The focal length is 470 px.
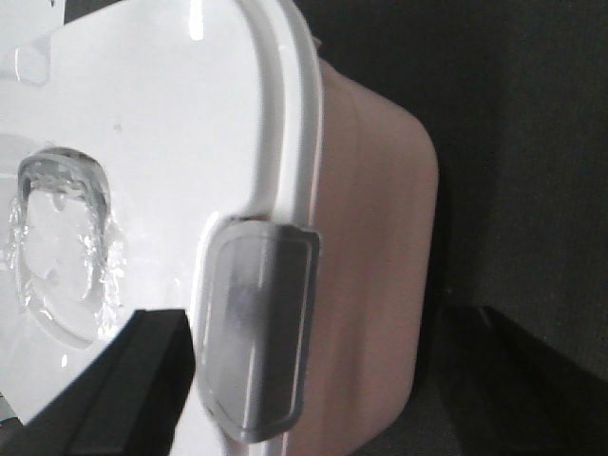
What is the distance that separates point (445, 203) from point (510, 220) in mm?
36

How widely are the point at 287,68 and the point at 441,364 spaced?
8.9 centimetres

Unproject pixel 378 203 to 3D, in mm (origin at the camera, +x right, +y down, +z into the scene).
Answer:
(32, -4, 198)

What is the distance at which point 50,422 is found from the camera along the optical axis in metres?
0.072

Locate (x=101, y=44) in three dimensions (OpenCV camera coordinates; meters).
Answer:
(-0.088, -0.074, 0.207)

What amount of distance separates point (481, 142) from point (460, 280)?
7.1 cm

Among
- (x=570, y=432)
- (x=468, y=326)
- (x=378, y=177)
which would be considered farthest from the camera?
(x=378, y=177)

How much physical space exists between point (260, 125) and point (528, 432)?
9.9 cm

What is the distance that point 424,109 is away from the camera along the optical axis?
0.262 metres

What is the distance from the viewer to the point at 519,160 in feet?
0.731

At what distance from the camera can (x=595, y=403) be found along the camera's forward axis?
71mm

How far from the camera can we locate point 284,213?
137 mm

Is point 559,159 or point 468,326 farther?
point 559,159

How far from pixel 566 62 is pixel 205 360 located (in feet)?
0.648

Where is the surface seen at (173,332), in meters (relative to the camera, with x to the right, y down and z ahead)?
(-0.026, 0.024, 0.094)

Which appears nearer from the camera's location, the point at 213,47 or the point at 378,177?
the point at 213,47

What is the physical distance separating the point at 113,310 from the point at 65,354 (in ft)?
0.178

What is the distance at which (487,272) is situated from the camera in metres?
0.231

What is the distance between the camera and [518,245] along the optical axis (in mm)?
221

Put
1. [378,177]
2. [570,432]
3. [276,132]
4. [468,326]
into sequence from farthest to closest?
1. [378,177]
2. [276,132]
3. [468,326]
4. [570,432]

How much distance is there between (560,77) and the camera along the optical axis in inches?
8.39

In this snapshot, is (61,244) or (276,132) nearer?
(276,132)

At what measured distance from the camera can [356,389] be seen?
20.2 centimetres
